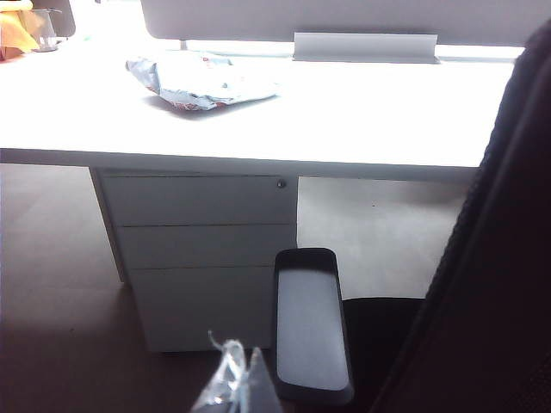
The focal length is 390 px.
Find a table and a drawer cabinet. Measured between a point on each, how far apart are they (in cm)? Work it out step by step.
Table: pixel (362, 113), depth ≈ 66.8 cm
Drawer cabinet: pixel (202, 249), depth ≈ 87.6 cm
Gap in the image plane ≈ 40.6 cm
Depth gap = 87.6 - 66.8 = 20.8 cm
Straight-line distance = √(gap in the image plane² + depth gap²) = √(40.6² + 20.8²) = 45.6 cm
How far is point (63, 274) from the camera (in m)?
1.31
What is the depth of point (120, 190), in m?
0.79
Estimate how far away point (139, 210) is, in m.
0.81
